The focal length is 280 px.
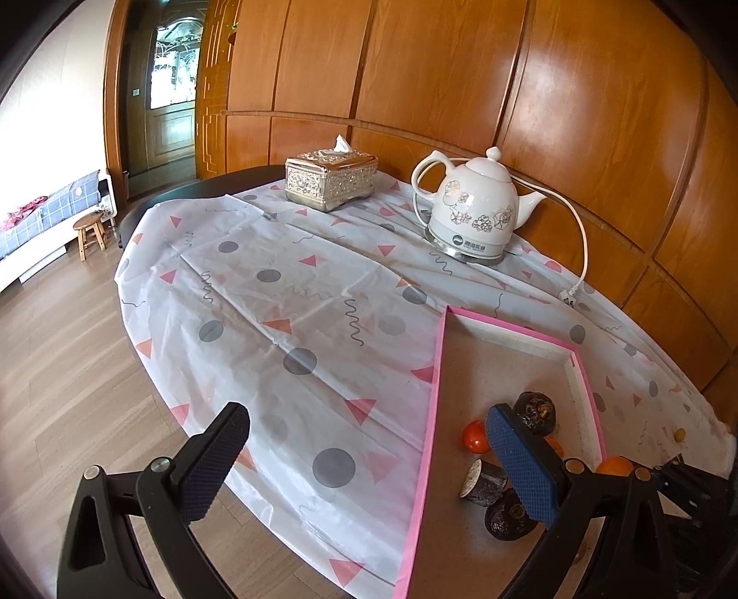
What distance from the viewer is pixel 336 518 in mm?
163

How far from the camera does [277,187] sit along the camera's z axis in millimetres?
580

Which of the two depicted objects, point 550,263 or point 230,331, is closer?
point 230,331

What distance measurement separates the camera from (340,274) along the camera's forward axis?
14.15 inches

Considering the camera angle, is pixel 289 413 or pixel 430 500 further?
pixel 289 413

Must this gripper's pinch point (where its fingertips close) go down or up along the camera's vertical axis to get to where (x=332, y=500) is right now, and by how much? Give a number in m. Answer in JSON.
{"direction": "down", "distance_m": 0.091}

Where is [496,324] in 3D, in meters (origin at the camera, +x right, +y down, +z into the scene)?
(0.147, 0.004, 0.295)

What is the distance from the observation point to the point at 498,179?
37.4 centimetres

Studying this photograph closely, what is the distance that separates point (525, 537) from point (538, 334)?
226 millimetres

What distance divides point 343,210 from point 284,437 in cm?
43.8

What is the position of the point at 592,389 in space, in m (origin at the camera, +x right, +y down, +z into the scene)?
(0.296, 0.089, 0.276)

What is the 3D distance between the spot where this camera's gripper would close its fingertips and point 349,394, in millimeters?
107

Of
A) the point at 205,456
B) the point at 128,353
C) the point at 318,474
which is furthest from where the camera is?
the point at 128,353

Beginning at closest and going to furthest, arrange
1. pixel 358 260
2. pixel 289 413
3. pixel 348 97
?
1. pixel 289 413
2. pixel 358 260
3. pixel 348 97

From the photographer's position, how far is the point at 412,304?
338mm

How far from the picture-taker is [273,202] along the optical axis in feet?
1.665

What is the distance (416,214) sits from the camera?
509 millimetres

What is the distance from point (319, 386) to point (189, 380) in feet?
0.413

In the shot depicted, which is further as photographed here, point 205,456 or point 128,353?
point 128,353

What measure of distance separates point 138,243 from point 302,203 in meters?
0.317

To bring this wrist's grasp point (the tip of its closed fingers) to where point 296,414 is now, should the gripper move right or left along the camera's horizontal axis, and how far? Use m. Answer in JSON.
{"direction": "left", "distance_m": 0.055}

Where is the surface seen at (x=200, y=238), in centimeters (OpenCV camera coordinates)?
(-26.3, -13.2, 38.1)

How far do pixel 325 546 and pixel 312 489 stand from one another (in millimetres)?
48

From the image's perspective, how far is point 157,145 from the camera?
2.414 meters

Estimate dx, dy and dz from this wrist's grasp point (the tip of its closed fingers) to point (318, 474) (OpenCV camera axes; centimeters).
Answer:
(-3.4, 7.5, 5.0)

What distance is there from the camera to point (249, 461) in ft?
0.629

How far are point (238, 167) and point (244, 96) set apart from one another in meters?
0.333
